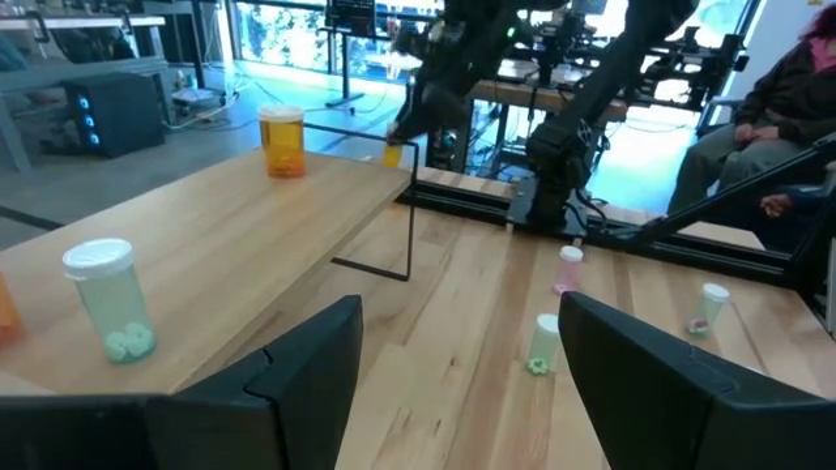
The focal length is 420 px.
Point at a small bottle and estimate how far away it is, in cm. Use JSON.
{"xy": [99, 269], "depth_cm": 19.7}
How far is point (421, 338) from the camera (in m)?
0.463
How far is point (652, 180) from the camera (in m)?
3.103
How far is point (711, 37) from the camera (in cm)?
196.7
